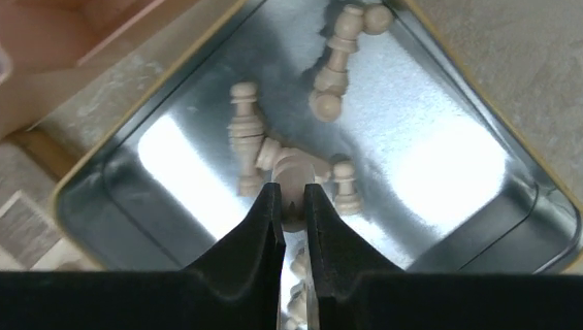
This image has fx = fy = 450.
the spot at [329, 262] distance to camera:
3.3 in.
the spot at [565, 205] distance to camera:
7.8 in.
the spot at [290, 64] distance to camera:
9.1 in.
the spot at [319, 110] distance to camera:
8.1 in.
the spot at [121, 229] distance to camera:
9.8 in.
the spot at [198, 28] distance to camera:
9.2 in.
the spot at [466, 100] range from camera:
9.0 in.
